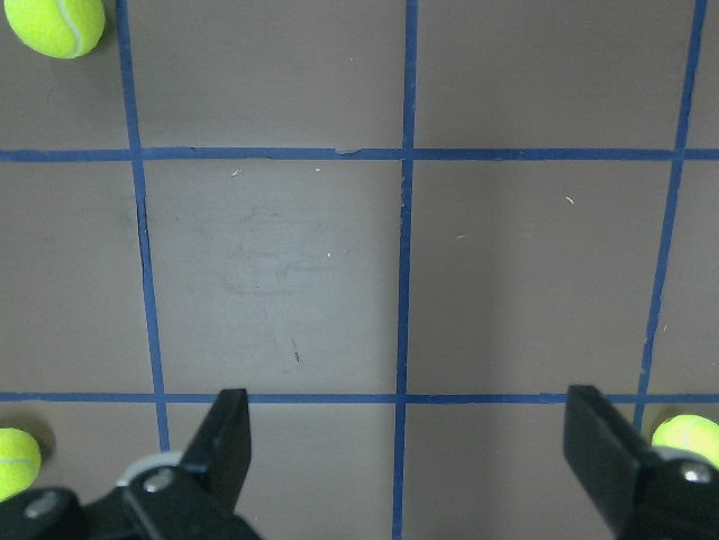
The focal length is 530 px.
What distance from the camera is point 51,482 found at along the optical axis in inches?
21.47

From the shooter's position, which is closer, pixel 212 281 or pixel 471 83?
pixel 471 83

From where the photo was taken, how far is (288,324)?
50.2 centimetres

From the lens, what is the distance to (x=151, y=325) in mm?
502

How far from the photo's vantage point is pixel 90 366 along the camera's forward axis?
51.2cm

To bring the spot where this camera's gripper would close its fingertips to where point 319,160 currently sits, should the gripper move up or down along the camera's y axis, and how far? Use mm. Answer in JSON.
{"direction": "up", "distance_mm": 133}

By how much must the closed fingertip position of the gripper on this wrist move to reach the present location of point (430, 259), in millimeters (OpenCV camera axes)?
(46, -47, 328)

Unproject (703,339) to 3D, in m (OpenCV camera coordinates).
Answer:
(0.325, 0.069, 0.508)

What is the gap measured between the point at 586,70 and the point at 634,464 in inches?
16.46

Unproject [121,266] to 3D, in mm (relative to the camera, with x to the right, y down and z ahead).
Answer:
(-229, -2, 487)

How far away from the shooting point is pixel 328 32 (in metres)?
0.437

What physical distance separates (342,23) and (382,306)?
0.250 meters

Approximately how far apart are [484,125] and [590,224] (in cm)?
13.4

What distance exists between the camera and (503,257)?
486 millimetres

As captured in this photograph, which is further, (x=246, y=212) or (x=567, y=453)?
(x=246, y=212)

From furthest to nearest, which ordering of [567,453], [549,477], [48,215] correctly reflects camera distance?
[549,477]
[48,215]
[567,453]

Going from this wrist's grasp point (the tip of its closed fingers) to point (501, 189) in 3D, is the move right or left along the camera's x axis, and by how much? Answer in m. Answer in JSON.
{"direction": "right", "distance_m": 0.107}

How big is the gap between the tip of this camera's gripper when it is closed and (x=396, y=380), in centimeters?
36.6

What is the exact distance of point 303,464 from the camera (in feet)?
1.775

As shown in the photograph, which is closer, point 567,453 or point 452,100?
point 567,453

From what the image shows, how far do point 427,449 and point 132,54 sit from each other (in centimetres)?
45.8

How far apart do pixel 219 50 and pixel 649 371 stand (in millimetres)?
498

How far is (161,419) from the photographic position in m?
0.527

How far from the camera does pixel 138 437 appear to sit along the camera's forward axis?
1.747ft

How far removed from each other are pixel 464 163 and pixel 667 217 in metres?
0.194

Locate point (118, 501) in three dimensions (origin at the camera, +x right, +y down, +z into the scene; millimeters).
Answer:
(-46, 43, 96)

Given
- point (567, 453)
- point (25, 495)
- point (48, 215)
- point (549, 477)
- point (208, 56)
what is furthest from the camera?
point (549, 477)
